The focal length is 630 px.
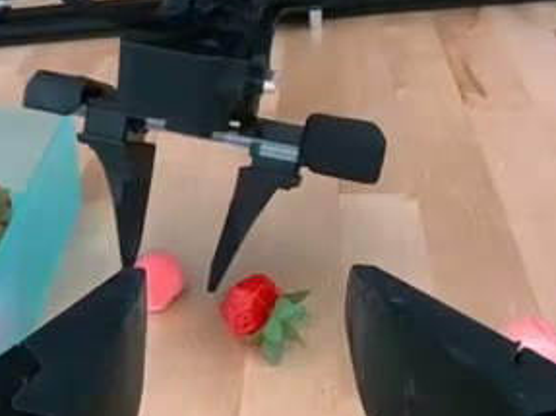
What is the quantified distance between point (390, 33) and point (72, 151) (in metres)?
0.342

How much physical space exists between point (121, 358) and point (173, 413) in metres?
0.211

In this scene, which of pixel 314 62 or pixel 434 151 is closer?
pixel 434 151

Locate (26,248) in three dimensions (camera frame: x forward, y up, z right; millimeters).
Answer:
(324, -22, -136)

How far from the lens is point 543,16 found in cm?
61.3

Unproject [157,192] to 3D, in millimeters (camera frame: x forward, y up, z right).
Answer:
(433, 11, -85)

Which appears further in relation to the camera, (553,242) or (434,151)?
(434,151)

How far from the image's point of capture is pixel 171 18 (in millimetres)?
291

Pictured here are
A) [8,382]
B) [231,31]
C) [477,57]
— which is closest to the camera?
[8,382]

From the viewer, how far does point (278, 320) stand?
302mm

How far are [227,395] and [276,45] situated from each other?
1.342 ft

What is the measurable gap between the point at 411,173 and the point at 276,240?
10.9 centimetres

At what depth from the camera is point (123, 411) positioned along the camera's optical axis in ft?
0.301

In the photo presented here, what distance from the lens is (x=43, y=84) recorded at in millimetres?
311

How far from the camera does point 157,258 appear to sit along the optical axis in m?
0.337

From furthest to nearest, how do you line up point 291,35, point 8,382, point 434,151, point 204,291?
point 291,35, point 434,151, point 204,291, point 8,382

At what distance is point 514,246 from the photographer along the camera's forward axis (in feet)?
1.200

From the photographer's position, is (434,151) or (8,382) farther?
(434,151)

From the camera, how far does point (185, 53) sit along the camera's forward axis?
0.259 metres

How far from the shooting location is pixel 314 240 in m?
0.381

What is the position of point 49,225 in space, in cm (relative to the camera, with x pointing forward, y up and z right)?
(36.2, -1.1, -13.7)

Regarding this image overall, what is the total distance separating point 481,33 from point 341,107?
0.176 metres

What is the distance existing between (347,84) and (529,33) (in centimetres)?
17.6
